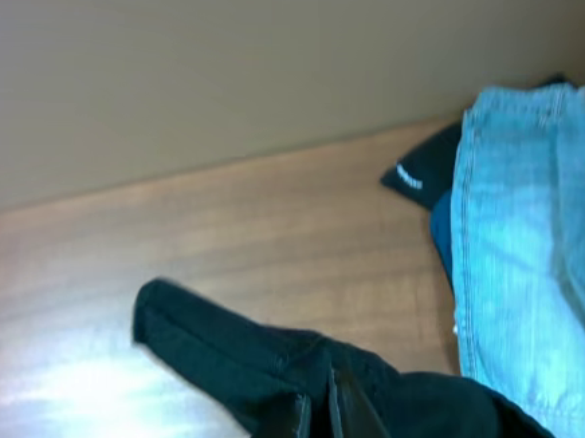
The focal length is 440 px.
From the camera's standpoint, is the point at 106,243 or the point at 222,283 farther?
the point at 106,243

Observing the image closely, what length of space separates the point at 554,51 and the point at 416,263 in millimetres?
398

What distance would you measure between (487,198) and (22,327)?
2.426 ft

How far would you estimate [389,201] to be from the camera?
0.670 m

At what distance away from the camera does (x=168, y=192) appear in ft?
2.650

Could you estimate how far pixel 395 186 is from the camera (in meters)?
0.675

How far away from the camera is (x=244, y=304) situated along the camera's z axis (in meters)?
0.634

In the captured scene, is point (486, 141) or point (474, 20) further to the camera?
point (486, 141)

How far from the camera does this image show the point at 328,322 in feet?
1.920

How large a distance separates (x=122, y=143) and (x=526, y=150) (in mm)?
647

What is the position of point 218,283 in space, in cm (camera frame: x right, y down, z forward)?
(-11.0, 9.7, 66.7)

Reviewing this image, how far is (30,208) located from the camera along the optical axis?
0.879 m

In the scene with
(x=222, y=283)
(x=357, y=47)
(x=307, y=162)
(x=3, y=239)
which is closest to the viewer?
(x=357, y=47)

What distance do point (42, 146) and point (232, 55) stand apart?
0.372 metres

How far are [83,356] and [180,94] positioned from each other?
16.35 inches

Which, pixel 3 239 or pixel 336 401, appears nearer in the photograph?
pixel 336 401

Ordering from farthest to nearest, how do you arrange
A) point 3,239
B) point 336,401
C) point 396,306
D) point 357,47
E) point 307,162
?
point 3,239, point 307,162, point 357,47, point 396,306, point 336,401

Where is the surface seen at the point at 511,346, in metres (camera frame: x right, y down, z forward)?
(0.242, 0.141, 0.458)

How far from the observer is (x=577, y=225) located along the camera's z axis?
0.492 meters

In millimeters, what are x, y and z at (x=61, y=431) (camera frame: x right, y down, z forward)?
(-307, 285, 598)

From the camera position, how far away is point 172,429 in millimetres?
559

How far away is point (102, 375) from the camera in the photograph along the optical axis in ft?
2.068

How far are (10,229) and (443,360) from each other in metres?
0.809
